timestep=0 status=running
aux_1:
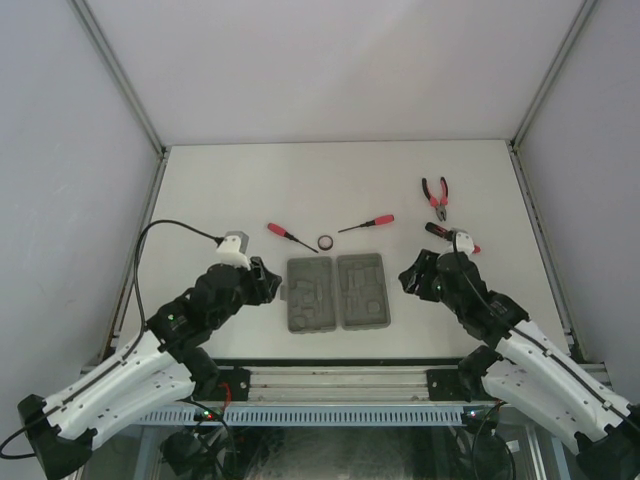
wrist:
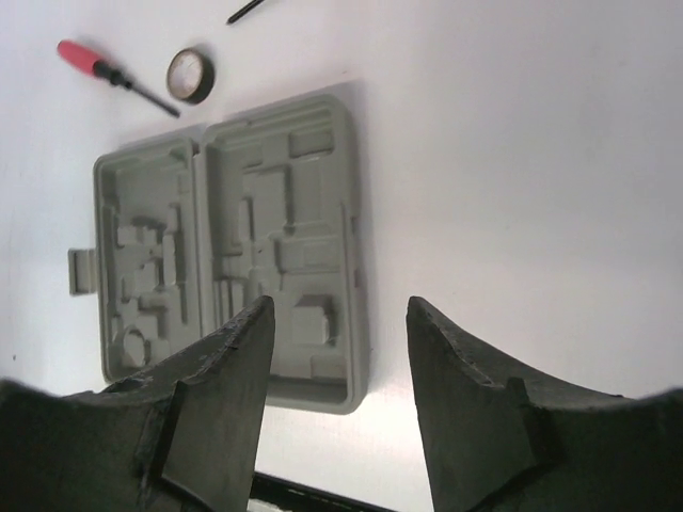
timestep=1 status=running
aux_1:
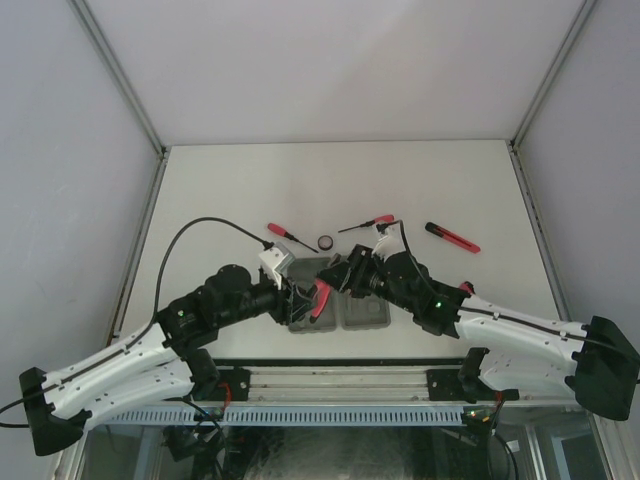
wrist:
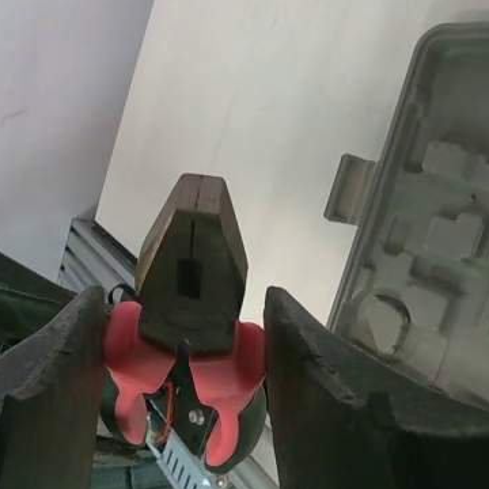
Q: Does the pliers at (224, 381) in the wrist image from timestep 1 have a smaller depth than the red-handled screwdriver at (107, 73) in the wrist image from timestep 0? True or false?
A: true
